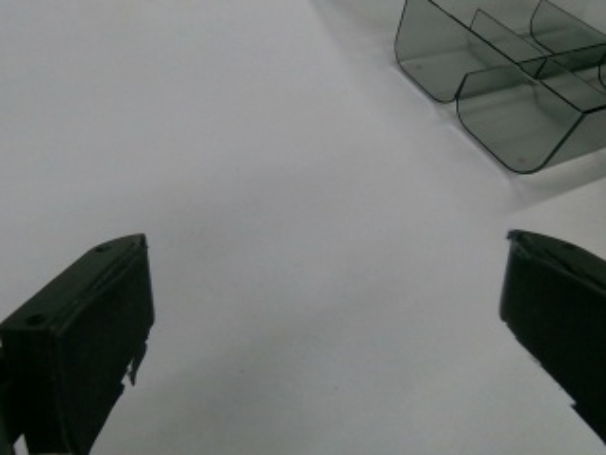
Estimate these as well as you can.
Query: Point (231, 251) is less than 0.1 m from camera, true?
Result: Nope.
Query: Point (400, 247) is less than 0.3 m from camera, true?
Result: Yep.
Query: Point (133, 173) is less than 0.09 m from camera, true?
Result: Nope.
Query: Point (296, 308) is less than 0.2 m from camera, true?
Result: Yep.
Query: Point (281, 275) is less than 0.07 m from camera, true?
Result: Nope.
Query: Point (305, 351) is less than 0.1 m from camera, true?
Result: Nope.
